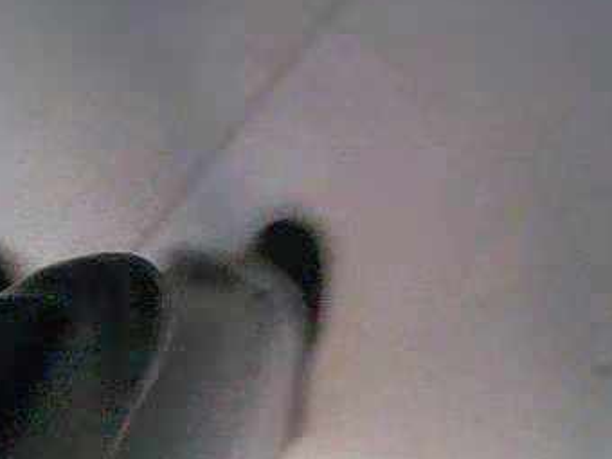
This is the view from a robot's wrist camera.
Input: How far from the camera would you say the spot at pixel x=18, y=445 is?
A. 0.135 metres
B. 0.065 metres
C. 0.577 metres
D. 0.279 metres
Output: B
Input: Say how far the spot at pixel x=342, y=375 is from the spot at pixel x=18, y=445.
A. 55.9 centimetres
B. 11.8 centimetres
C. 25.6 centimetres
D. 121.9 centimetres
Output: A
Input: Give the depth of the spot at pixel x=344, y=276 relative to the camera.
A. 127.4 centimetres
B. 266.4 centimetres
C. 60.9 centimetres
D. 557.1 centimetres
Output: C
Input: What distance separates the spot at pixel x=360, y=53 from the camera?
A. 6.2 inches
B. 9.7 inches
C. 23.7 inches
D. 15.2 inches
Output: C
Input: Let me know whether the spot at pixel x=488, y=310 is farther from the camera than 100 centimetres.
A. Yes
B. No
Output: B
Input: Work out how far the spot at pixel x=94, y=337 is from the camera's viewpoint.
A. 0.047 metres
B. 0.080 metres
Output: B
